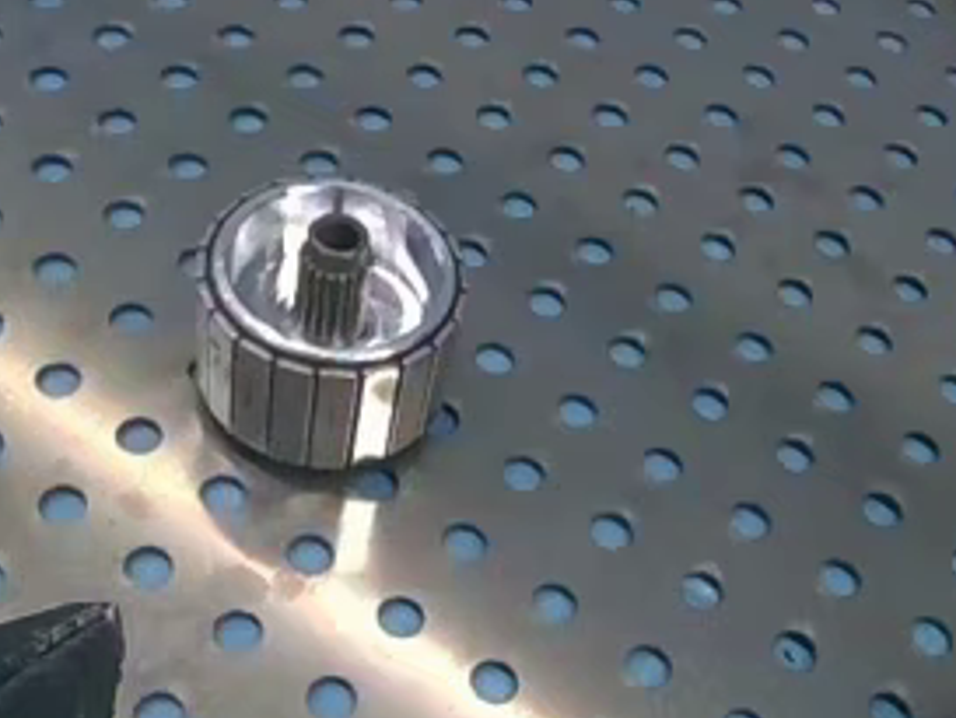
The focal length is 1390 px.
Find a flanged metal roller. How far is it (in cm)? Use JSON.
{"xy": [327, 278], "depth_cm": 19.1}
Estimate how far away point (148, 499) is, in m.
0.200
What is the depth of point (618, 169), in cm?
25.5
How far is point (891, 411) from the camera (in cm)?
23.4
